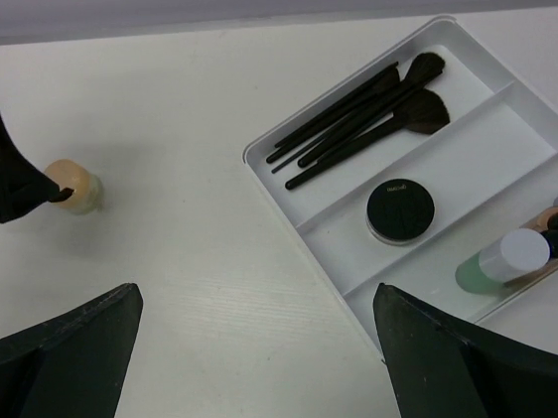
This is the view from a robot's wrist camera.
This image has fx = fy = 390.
Is the green bottle seen at (495, 264) to the left or right of the black round pot seen at (399, 210) in the image?
right
In the camera view, which way is the tan bottle seen at (545, 217) from the black round pot seen at (399, 210): left or right?
right
Hey, can you tell me if the black round pot seen at (399, 210) is narrower than 0.11 meters? Write 1 for yes and 0 for no.
1
